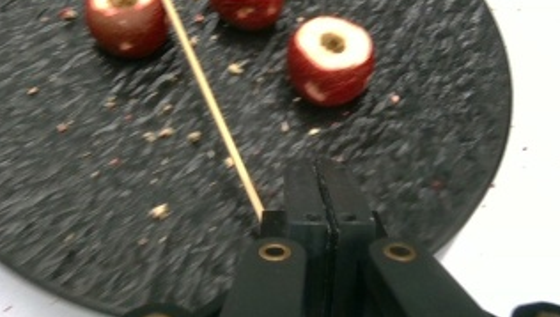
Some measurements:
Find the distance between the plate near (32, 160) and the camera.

0.117 m.

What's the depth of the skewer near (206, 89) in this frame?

0.142 m.

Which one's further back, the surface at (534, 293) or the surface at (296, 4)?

The surface at (296, 4).

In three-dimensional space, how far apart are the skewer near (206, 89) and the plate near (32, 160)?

0.061 m.

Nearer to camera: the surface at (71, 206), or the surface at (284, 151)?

The surface at (71, 206).

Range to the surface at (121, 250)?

0.104 m.

